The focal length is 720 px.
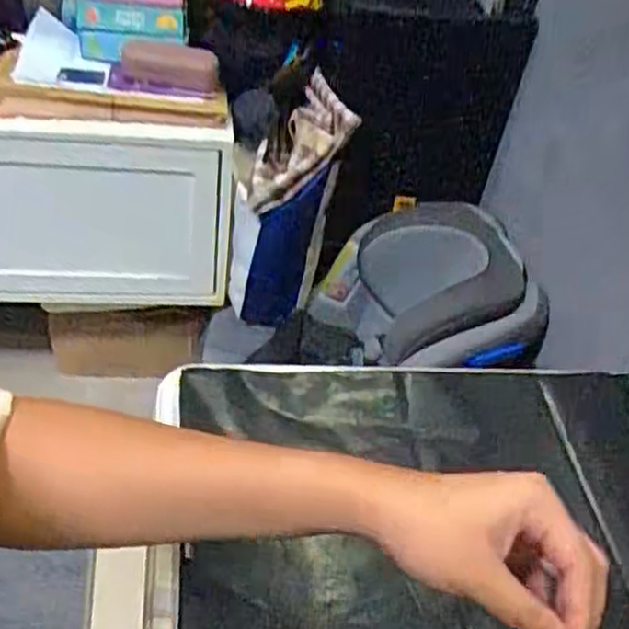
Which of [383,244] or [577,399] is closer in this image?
[577,399]

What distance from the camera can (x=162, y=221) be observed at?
1.354m

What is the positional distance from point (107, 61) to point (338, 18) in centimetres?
41.4

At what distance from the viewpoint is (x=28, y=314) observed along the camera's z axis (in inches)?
65.03

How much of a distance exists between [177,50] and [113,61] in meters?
0.121

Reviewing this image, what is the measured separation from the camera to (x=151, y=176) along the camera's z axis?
4.239 feet

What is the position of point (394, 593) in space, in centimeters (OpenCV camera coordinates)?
(5.7, 19.6, 48.5)

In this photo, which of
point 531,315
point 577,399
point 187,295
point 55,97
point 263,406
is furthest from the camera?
point 187,295

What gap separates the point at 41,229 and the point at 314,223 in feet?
1.651

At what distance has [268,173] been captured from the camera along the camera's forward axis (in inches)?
50.74

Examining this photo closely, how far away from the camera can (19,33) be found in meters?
1.374

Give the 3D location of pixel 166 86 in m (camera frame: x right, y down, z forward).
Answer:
(-0.259, -0.391, 1.330)

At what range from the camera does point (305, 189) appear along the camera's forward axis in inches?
47.62

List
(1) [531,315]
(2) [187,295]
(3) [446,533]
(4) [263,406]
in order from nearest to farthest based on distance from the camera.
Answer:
(3) [446,533]
(4) [263,406]
(1) [531,315]
(2) [187,295]

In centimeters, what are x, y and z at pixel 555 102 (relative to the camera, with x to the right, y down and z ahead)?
(35.4, -30.4, 111.9)

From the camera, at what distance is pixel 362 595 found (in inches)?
19.06

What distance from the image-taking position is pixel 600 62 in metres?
0.977

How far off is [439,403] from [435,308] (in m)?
0.697

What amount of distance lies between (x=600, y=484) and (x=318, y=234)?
77.2 centimetres

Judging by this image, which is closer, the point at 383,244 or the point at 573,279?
the point at 573,279

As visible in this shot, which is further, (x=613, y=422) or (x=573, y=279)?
(x=573, y=279)

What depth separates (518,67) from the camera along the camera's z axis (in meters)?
1.376

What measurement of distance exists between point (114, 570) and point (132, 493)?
2.847 ft
